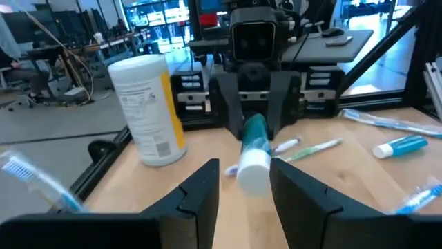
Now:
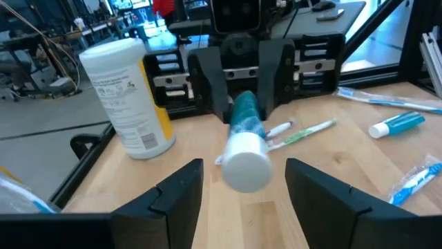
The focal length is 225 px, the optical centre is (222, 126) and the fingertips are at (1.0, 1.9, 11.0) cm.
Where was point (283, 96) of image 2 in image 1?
[289, 119]
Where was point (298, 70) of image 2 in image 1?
[303, 97]
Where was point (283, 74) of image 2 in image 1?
[290, 100]
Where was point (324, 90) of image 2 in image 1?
[326, 115]
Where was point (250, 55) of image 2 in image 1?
[262, 81]
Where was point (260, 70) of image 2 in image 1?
[270, 95]
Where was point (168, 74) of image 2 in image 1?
[190, 92]
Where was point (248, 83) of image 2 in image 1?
[259, 104]
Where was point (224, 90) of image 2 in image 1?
[239, 109]
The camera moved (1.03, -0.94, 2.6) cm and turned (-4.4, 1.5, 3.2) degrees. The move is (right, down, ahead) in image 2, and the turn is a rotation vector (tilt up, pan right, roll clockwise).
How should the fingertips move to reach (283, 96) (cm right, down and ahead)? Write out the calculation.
Match in image 1: (289, 119)
Lens distortion: small
With the camera's turn undone = (289, 119) rotated by (4.4, -1.5, -3.2) degrees = (282, 98)
Shift in y = 98 - 96 = 2 px, too small to triangulate
Depth ≈ 20.4 cm
Right of the camera = (x - centre x) · depth / focal length = (283 - 222) · 20.4 / 225 = 5.5 cm
Down from the camera = (y - centre y) · depth / focal length = (96 - 126) · 20.4 / 225 = -2.7 cm
Offset = (right, down, depth) - fingertips = (5.5, -2.7, 20.4) - (1.0, 1.9, 11.0) = (4.5, -4.6, 9.4) cm
Would closing now pinch that exact spot? no
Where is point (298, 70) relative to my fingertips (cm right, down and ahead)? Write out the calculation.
Match in image 1: (303, 97)
Lens distortion: small
With the camera's turn undone = (303, 97) rotated by (4.4, -1.5, -3.2) degrees = (295, 75)
Shift in y = 75 - 70 = 5 px, too small to triangulate
Depth ≈ 20.6 cm
Right of the camera = (x - centre x) · depth / focal length = (298 - 222) · 20.6 / 225 = 7.0 cm
Down from the camera = (y - centre y) · depth / focal length = (70 - 126) · 20.6 / 225 = -5.1 cm
Offset = (right, down, depth) - fingertips = (7.0, -5.1, 20.6) - (1.0, 1.9, 11.0) = (6.0, -7.0, 9.6) cm
Would closing now pinch that exact spot? no
